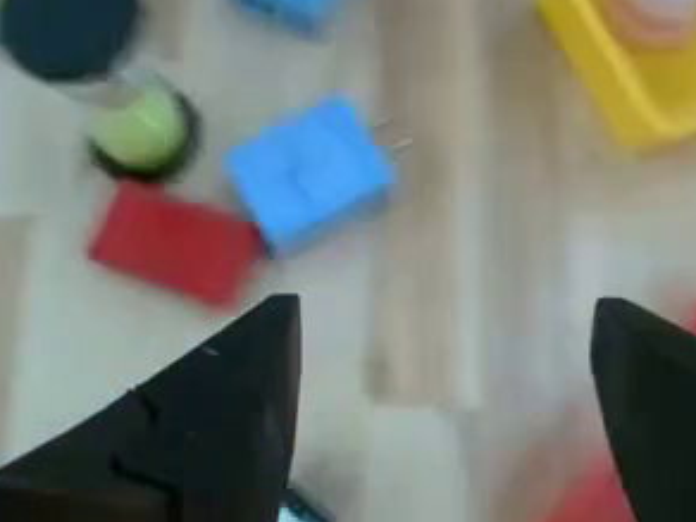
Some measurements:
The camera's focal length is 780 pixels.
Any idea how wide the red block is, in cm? roughly 3.5 centimeters
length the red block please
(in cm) Maybe 6.2 centimeters.
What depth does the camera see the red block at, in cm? The camera is 29.9 centimeters from the red block.
